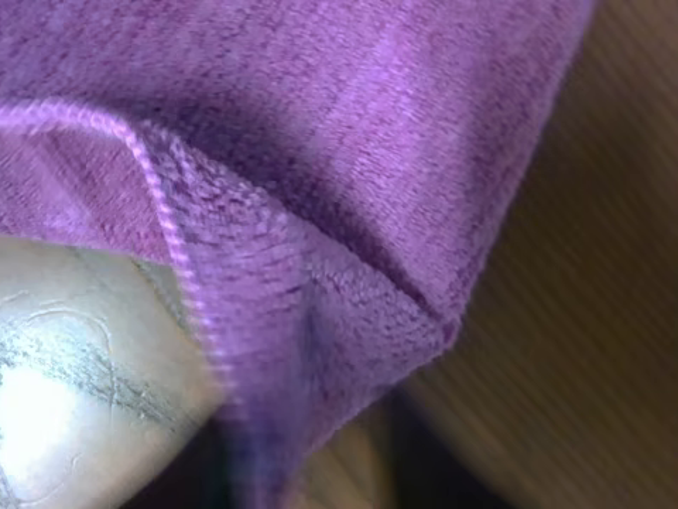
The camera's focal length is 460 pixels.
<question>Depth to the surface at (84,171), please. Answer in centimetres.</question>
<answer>11.0 cm</answer>
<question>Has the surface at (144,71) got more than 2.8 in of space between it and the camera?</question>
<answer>yes</answer>
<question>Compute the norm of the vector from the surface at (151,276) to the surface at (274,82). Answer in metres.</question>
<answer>0.063 m</answer>
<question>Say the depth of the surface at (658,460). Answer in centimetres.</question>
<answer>15.4 cm</answer>
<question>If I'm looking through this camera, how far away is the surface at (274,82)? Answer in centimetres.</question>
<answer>12.1 cm</answer>
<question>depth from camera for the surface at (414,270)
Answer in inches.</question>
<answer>5.0 in</answer>
